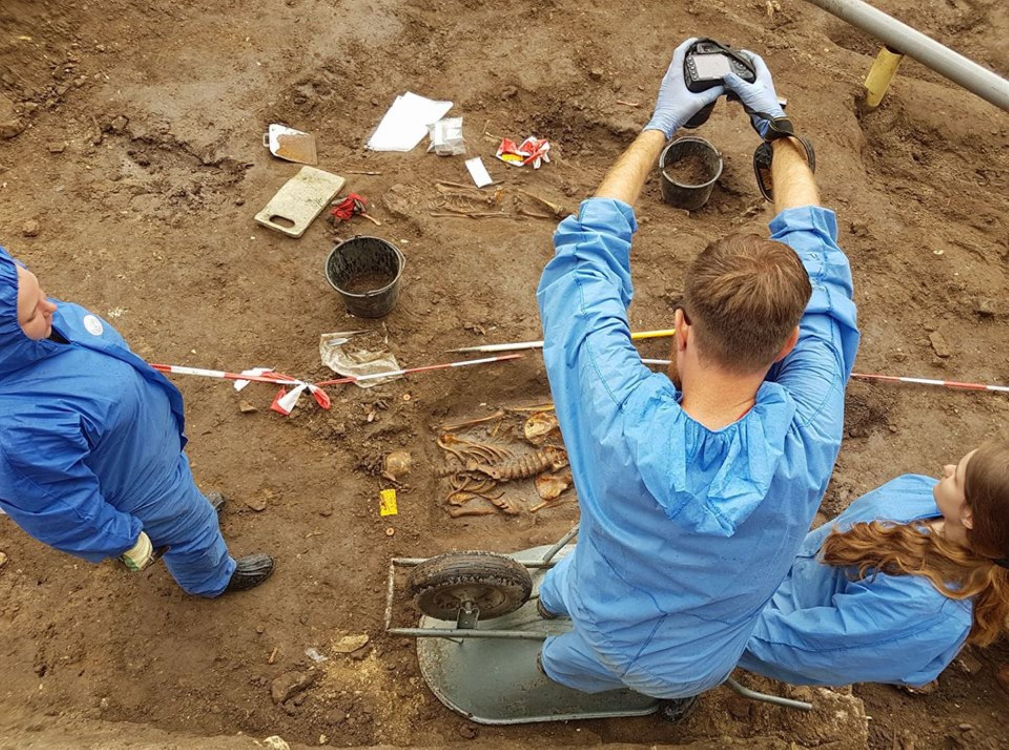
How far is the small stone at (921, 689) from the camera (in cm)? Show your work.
Opposite edges: (900, 689), (938, 683)
Physical size ~ 23.6 cm
Size in the image = sqrt((938 - 900)**2 + (689 - 683)**2) = 38 px
Focal length ~ 640 px
Depth = focal length * physical size / size in the image = 640 * 23.6 / 38 = 397.5 cm
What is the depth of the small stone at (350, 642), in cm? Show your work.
Opposite edges: (331, 646), (369, 641)
Physical size ~ 23.3 cm
Size in the image = sqrt((369 - 331)**2 + (646 - 641)**2) = 38 px
Depth = focal length * physical size / size in the image = 640 * 23.3 / 38 = 392.4 cm
